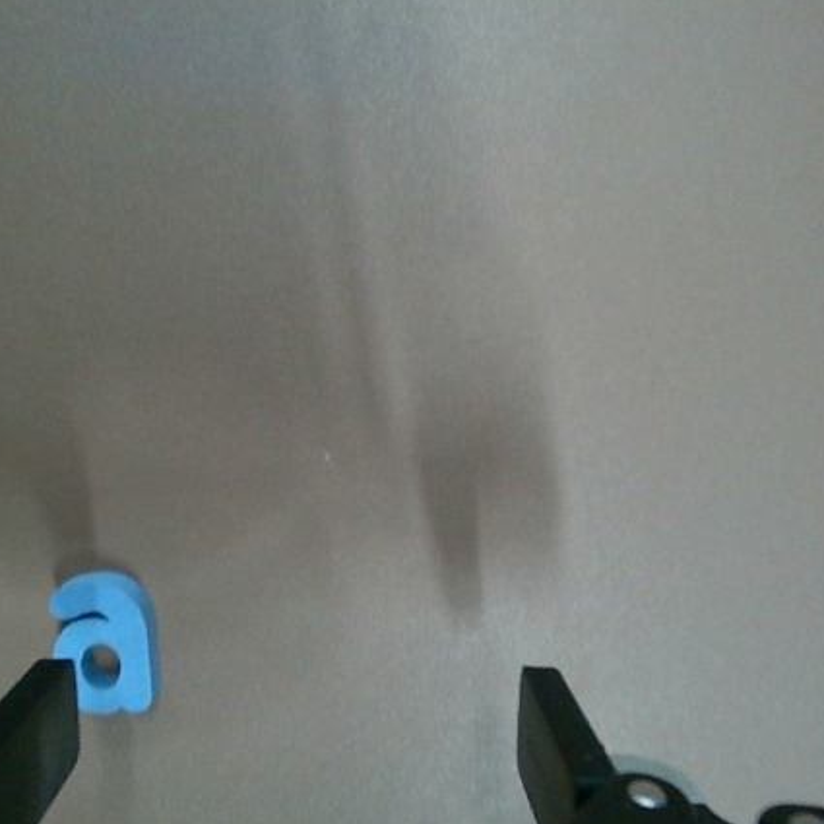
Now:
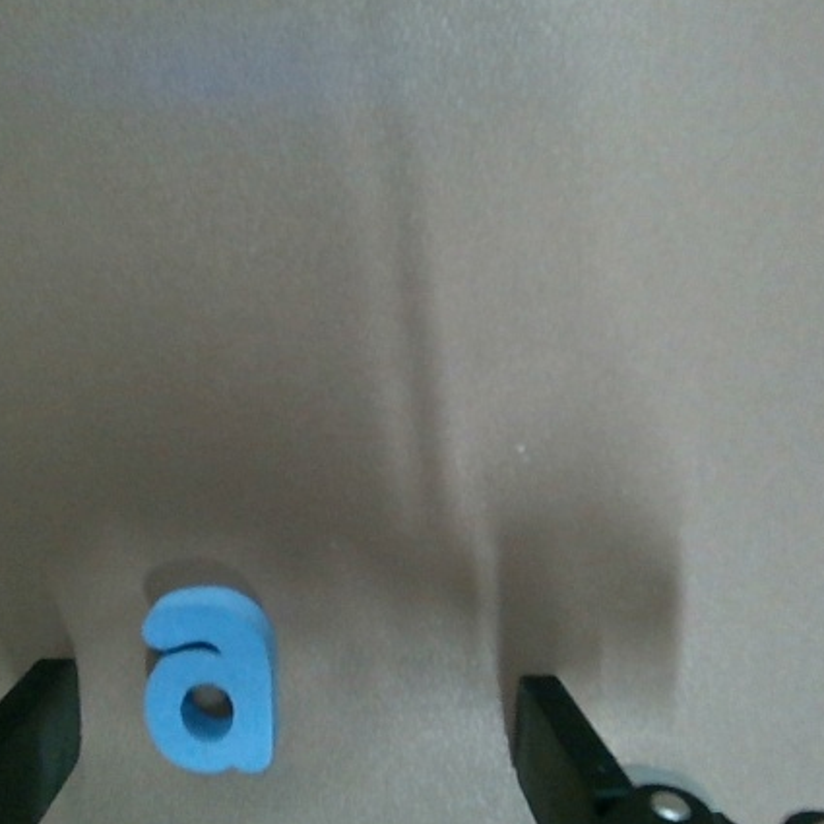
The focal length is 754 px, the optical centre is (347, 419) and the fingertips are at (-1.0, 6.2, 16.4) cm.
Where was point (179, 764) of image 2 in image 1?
[83, 709]
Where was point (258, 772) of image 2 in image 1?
[144, 711]
